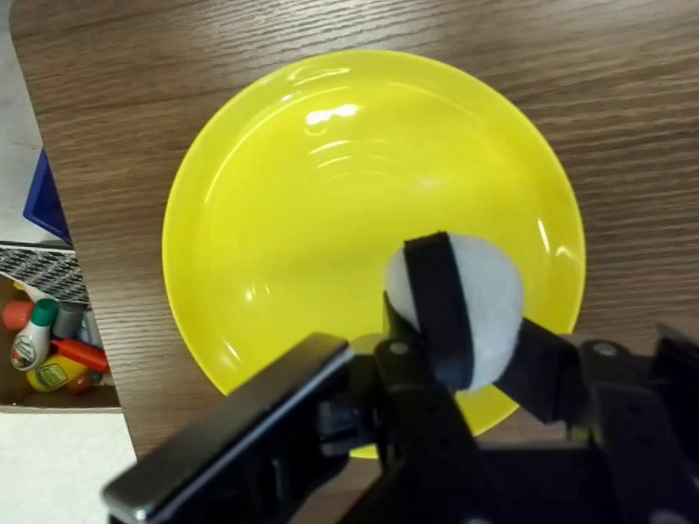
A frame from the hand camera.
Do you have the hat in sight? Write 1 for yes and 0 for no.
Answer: 0
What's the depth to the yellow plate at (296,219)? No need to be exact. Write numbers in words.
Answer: two hundred sixty-three millimetres
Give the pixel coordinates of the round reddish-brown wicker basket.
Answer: no round reddish-brown wicker basket in this image
